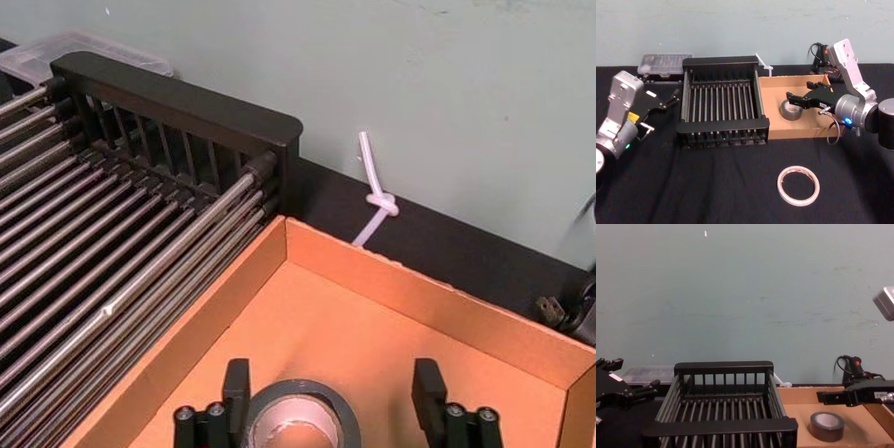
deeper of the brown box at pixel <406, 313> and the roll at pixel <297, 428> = The brown box.
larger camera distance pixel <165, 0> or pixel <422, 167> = Pixel <165, 0>.
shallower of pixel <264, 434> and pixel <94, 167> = Pixel <264, 434>.
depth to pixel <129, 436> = 22.7 centimetres.
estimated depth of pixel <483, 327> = 25.2 centimetres.
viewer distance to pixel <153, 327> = 23.1 centimetres.
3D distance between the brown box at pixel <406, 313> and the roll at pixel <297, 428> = 9.8 centimetres.
